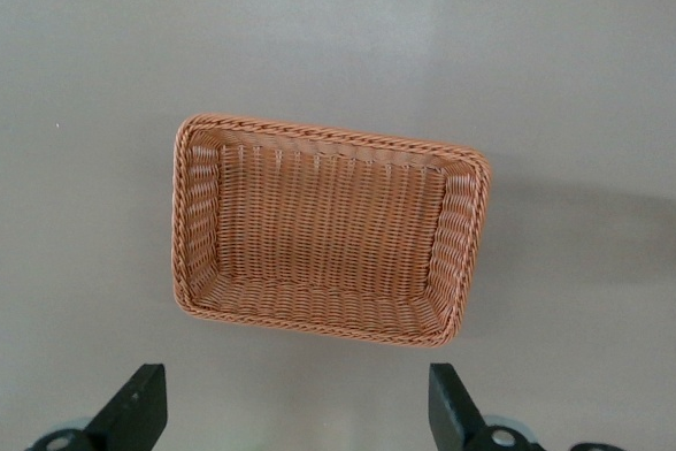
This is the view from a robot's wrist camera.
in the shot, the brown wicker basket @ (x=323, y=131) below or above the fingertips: above
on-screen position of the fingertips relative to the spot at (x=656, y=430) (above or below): above
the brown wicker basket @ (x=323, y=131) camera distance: 47 cm
